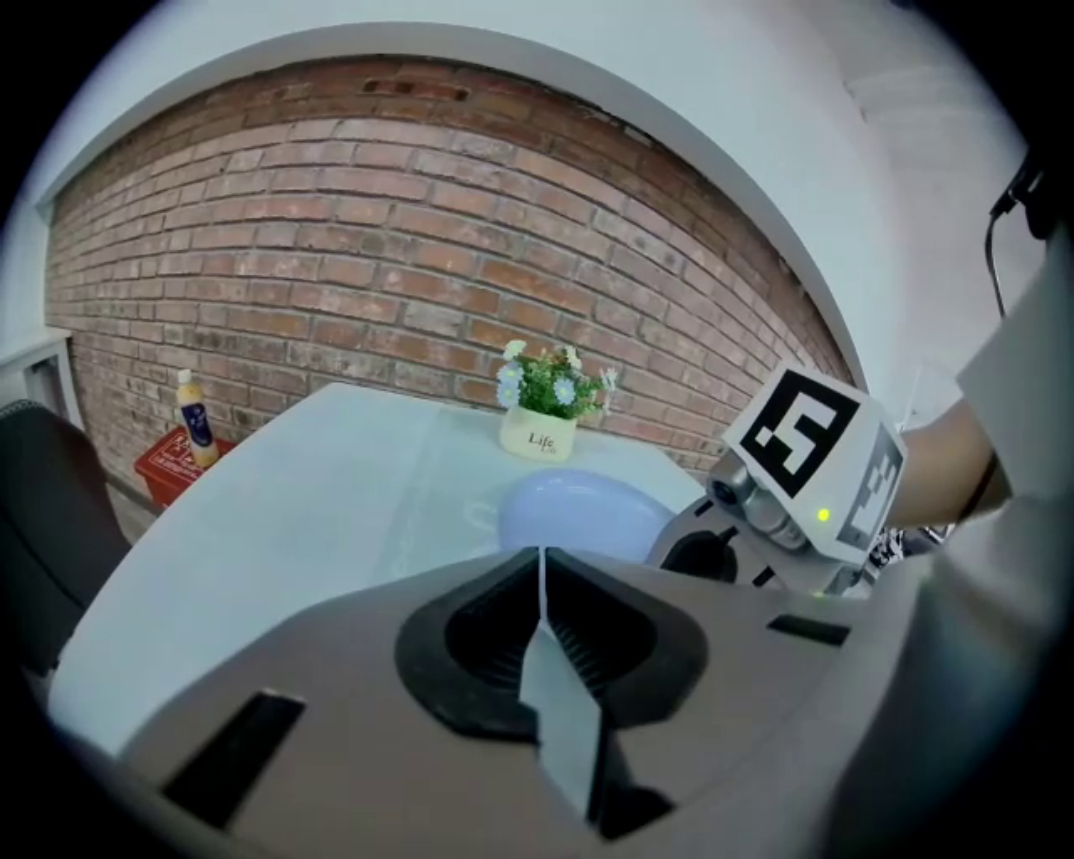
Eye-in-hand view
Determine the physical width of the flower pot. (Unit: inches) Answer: The flower pot is roughly 3 inches across.
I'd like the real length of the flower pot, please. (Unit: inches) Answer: From one end to the other, the flower pot is roughly 5 inches.
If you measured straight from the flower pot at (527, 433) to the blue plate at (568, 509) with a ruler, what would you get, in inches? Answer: The blue plate at (568, 509) lies at a distance from the flower pot at (527, 433) of about 5 inches.
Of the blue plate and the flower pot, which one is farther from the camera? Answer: Comparing the blue plate and the flower pot, the more distant object is the flower pot.
